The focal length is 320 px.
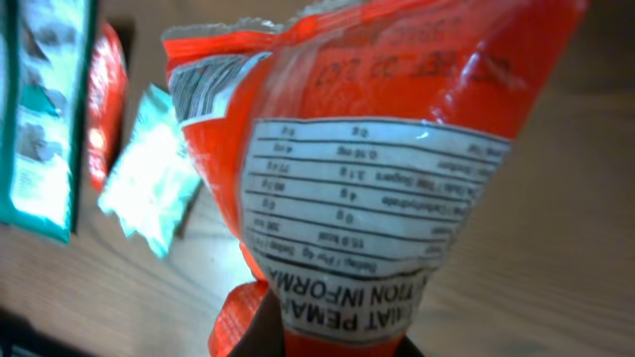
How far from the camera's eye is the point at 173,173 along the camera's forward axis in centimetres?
27.3

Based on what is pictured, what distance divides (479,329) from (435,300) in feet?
0.144

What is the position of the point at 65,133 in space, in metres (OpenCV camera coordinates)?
(-0.232, -0.041, 0.297)

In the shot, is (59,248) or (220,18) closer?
(220,18)

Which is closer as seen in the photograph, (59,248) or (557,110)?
(557,110)

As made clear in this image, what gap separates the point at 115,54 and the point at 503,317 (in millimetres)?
403

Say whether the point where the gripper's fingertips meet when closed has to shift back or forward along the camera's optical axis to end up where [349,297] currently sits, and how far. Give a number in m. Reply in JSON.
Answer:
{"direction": "back", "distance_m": 0.041}

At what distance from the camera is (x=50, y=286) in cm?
35.3

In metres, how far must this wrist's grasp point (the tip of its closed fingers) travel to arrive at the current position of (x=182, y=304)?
0.281

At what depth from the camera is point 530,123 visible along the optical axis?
0.777 feet

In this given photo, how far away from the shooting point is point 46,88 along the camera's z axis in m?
0.290

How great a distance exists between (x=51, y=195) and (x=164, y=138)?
0.151 m

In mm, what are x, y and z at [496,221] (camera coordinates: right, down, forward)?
(144, 35, 253)

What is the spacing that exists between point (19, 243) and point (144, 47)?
0.869 ft

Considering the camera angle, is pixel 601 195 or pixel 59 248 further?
pixel 59 248

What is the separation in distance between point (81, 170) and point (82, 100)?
0.069 meters

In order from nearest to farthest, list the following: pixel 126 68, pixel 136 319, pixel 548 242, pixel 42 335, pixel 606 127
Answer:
pixel 606 127 → pixel 548 242 → pixel 126 68 → pixel 136 319 → pixel 42 335

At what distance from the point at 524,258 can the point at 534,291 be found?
1.14 inches

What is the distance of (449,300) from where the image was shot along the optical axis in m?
0.270

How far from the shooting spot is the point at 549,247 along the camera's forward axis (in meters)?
0.249

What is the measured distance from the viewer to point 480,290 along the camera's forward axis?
0.866ft

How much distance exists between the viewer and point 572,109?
23.0 cm

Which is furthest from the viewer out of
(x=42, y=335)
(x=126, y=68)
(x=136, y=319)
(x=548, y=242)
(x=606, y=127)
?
(x=42, y=335)

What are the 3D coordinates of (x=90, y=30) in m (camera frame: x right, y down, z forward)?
(-0.201, -0.132, 0.286)

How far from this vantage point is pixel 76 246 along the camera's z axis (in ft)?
1.103

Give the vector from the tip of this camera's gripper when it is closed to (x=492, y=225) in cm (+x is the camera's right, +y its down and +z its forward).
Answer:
(14.1, 0.4, 15.9)

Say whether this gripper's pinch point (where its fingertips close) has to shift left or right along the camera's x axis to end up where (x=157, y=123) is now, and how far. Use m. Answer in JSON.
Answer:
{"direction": "left", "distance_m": 0.133}
